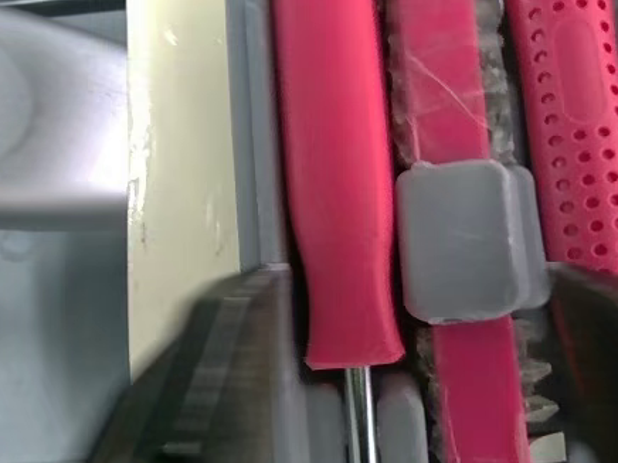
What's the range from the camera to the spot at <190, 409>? about 64 mm
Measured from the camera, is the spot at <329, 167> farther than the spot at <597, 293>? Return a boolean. true
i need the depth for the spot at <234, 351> about 76 mm
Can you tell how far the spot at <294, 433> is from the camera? about 107 mm
